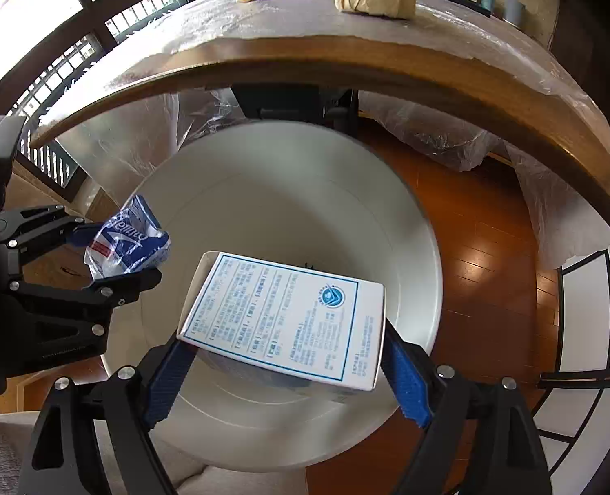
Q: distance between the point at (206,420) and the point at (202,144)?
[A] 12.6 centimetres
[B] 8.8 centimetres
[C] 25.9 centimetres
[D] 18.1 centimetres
C

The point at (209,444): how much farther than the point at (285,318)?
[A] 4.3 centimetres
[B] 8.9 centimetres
A

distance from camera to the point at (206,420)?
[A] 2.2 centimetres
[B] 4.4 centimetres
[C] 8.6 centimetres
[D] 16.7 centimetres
D

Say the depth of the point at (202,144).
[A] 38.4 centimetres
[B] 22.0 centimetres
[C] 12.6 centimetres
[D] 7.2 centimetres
B

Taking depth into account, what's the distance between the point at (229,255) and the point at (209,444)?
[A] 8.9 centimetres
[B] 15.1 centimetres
B

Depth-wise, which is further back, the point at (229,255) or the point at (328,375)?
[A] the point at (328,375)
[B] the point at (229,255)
B

